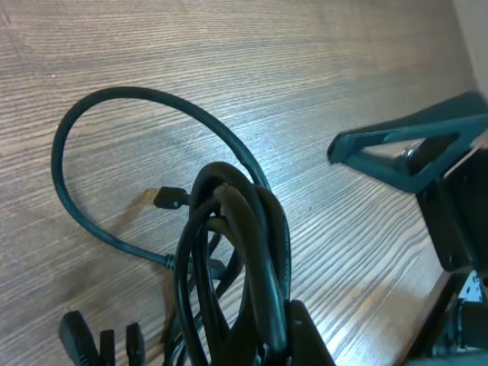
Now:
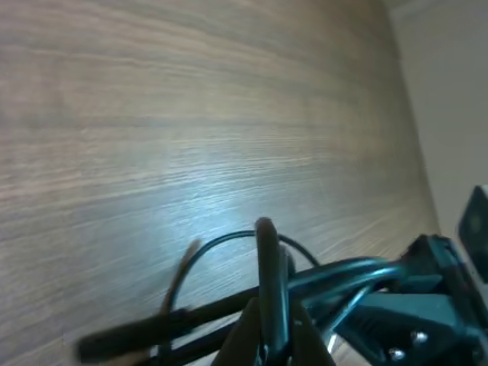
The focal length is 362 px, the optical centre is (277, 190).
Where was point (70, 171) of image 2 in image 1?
[46, 124]
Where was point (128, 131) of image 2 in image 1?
[106, 70]
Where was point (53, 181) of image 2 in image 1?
[28, 137]
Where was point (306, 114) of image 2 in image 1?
[321, 25]
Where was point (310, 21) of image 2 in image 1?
out of view
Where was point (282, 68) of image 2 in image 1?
out of view
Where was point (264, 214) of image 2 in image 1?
[283, 145]
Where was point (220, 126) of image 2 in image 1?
[218, 51]
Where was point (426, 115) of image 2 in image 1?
[469, 9]
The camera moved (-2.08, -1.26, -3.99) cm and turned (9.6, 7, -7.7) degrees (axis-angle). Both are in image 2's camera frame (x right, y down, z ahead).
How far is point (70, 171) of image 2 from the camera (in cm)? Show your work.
Match in image 1: (46, 124)
Lens distortion: small
Without the rotation = (46, 124) rotated by (-9.6, -7, 7.7) degrees = (-7, 147)
Disparity in x = -7 - 70 = -77 px
Pixels from centre = -7 - 277 = -284 px
Depth = (focal length × move right - pixels from centre × move ahead) / disparity = (362 × (-2.08) - (-284) × (-3.99)) / (-77) = (-752.96 - 1133.16) / (-77) = -1886.12 / (-77) = 24.5 cm
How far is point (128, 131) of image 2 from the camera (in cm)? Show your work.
Match in image 1: (106, 70)
Lens distortion: small
Without the rotation = (106, 70) rotated by (-9.6, -7, 7.7) degrees = (73, 104)
Disparity in x = 73 - 128 = -55 px
Pixels from centre = 73 - 277 = -204 px
Depth = (focal length × move right - pixels from centre × move ahead) / disparity = (362 × (-2.08) - (-204) × (-3.99)) / (-55) = (-752.96 - 813.96) / (-55) = -1566.92 / (-55) = 28.5 cm
